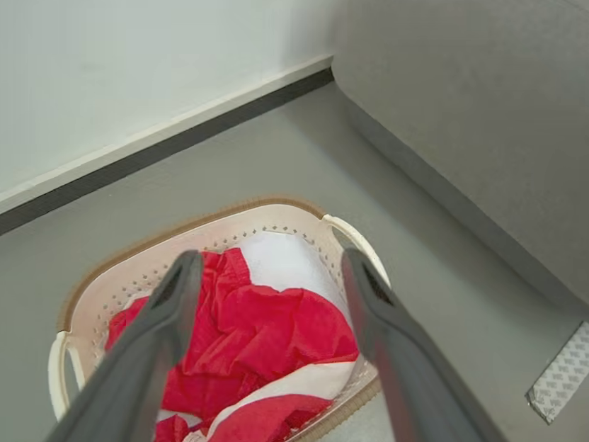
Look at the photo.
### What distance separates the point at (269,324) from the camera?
About 37.1 centimeters

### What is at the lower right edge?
It is a flat, pale strip with a repeating grey pattern.

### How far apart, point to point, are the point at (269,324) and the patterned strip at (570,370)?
About 40.4 centimeters

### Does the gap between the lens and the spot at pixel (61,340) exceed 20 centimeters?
Yes

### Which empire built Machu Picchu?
The Inca Empire built Machu Picchu.

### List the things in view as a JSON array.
["laundry basket", "red and white fabric", "gripper fingers", "grey floor", "white wall", "dark baseboard strip", "large grey object", "patterned strip"]

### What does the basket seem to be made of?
It seems to be made of plastic.

